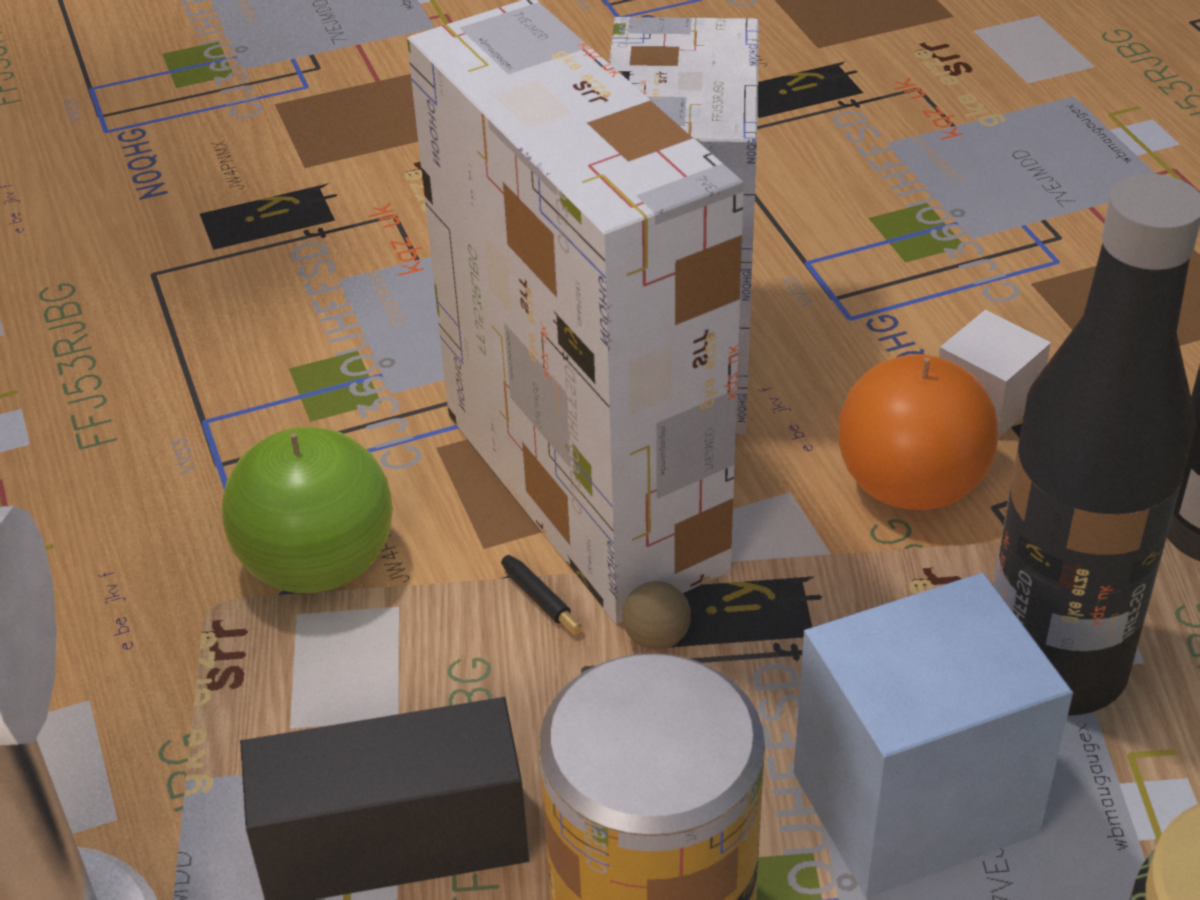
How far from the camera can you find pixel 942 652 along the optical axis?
0.66 metres

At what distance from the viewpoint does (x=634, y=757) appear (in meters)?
0.60

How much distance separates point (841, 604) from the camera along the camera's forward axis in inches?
31.07

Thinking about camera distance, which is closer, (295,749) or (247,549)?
(295,749)

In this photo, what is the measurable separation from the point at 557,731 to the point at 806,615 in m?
0.21

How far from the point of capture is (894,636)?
0.66 m

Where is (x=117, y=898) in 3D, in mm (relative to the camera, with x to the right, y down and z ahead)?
(-170, 158, 651)

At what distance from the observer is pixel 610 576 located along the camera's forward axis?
2.518ft

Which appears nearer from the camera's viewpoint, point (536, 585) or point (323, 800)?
point (323, 800)

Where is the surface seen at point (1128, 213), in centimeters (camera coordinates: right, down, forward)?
(17.2, -7.7, 60.1)

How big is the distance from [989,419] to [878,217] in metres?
0.22

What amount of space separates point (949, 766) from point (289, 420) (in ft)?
1.25

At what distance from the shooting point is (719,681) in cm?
61.9

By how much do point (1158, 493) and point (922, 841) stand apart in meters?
0.15

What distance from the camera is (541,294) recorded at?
0.72m

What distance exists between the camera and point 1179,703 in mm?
746

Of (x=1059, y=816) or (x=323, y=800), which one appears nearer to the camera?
(x=323, y=800)
